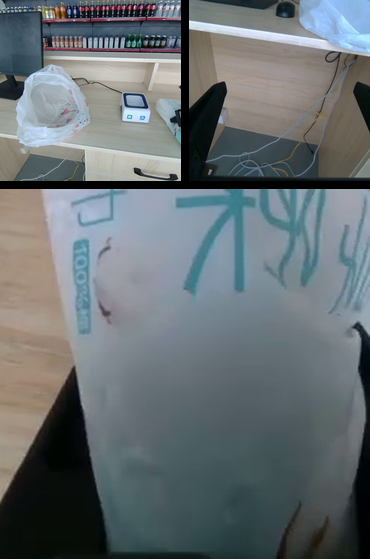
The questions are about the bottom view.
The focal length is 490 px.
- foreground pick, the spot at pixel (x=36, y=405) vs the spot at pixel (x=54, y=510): spot at pixel (x=54, y=510)
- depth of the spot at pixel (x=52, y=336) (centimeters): 13.8
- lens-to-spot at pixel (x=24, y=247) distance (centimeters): 13.5
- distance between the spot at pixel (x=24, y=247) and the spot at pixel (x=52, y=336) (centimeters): 2.6
